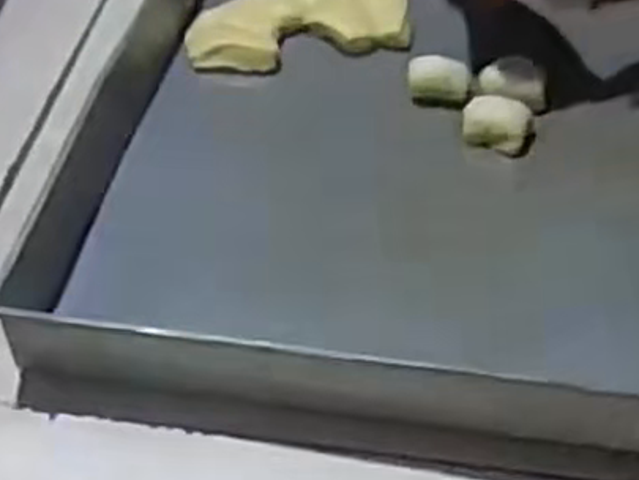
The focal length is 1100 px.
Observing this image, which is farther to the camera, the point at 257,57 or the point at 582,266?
the point at 257,57

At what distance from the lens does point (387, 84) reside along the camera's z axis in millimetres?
767

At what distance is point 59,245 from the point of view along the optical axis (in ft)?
2.08

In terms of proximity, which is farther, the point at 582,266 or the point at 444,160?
the point at 444,160

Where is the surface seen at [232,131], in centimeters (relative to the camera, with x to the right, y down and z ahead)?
(-5.8, -7.2, 73.9)

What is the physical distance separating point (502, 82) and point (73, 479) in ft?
1.28

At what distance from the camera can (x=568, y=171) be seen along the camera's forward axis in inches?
27.52

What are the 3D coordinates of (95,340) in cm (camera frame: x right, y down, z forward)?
(-12.2, 5.5, 60.1)

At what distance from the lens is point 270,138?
74.0 cm

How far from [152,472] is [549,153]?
13.22 inches

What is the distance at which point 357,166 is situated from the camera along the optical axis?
728mm

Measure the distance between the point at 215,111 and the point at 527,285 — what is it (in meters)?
0.24

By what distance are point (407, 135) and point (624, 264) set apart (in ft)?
0.57

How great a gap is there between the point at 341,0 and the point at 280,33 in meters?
0.05

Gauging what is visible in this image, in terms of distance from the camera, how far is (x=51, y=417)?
1.845 ft

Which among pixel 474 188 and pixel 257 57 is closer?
pixel 474 188

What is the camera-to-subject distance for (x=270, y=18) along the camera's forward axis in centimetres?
79.8

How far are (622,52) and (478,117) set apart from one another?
104mm

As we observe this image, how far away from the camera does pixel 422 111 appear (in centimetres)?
75.2

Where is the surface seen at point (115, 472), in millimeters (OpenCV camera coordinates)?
(-99, 114, 535)

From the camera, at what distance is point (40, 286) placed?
0.61 meters
